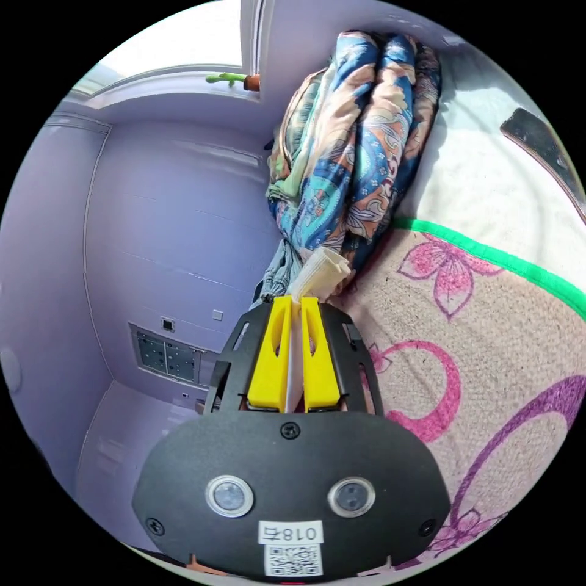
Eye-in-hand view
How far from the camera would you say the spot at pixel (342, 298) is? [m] 0.287
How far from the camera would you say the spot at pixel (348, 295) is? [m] 0.274
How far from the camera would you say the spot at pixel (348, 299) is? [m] 0.270
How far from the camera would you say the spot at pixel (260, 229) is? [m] 1.189
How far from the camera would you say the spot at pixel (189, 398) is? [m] 1.952
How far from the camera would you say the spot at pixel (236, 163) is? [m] 0.950
